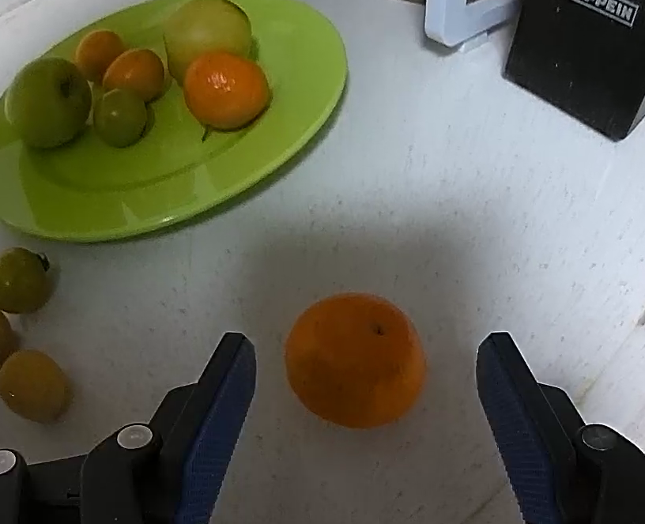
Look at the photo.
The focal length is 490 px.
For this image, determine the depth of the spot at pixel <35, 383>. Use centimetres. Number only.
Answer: 14.6
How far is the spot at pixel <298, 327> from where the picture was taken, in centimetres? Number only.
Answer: 14.5
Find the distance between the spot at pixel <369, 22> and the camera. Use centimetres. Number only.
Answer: 29.7
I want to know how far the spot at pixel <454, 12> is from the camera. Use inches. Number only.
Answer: 9.3
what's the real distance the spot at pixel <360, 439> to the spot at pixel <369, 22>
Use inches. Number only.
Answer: 10.3
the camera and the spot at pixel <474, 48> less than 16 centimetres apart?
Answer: nope
